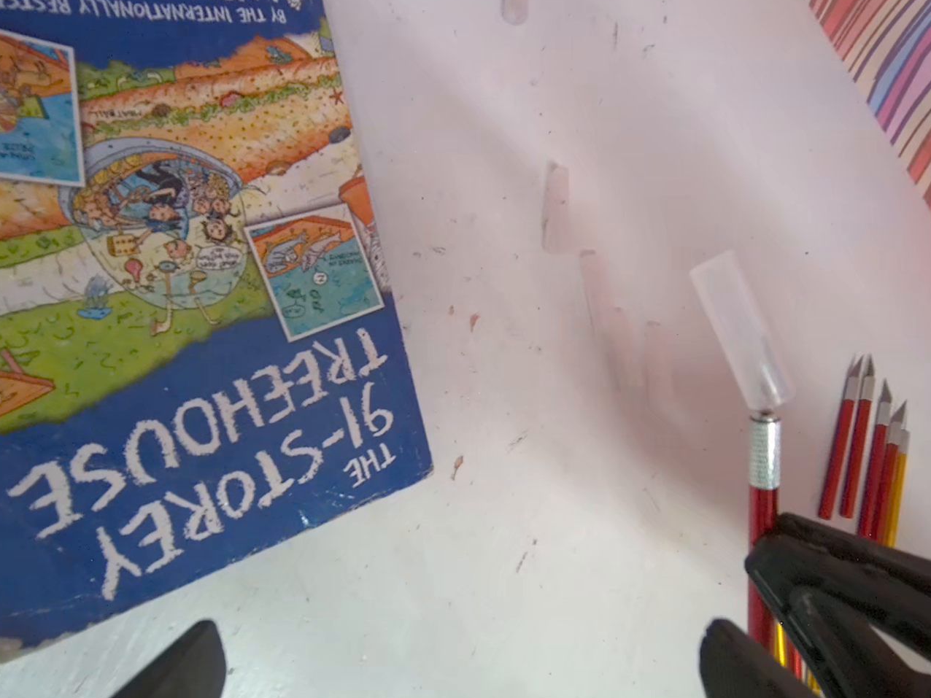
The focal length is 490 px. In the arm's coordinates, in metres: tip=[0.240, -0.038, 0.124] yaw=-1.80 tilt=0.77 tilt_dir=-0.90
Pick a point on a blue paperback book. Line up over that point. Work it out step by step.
Blue paperback book: at (120, 284)
Spot straight below the gripper: (313, 543)
Error right in the picture ≈ -0.064 m
Error up in the picture ≈ 0.079 m
Picture right, in the arm's axes = (cos(yaw), sin(yaw)) = (cos(-1.80), sin(-1.80)) = (-0.227, -0.974)
Picture up, in the arm's axes = (-sin(yaw), cos(yaw)) = (0.974, -0.227)
Move = error right × picture right + error up × picture up = -0.064 × (-0.227, -0.974) + 0.079 × (0.974, -0.227) = (0.091, 0.044) m
New position = tip + move = (0.240, -0.038) + (0.091, 0.044) = (0.331, 0.006) m
Distance to move = √(0.091² + 0.044²) = 0.101 m
Lined up before moving (within 0.02 m)? 0.101 ≥ 0.02, so no
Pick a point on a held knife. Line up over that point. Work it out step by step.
Held knife: at (765, 474)
Spot straight below the gripper: (313, 543)
Error right in the picture ≈ 0.101 m
Error up in the picture ≈ 0.028 m
Picture right, in the arm's axes = (cos(yaw), sin(yaw)) = (cos(-1.80), sin(-1.80)) = (-0.227, -0.974)
Picture up, in the arm's axes = (-sin(yaw), cos(yaw)) = (0.974, -0.227)
Move = error right × picture right + error up × picture up = 0.101 × (-0.227, -0.974) + 0.028 × (0.974, -0.227) = (0.004, -0.105) m
New position = tip + move = (0.240, -0.038) + (0.004, -0.105) = (0.244, -0.143) m
Distance to move = √(0.004² + (-0.105)²) = 0.105 m
Lined up before moving (within 0.02 m)? 0.105 ≥ 0.02, so no
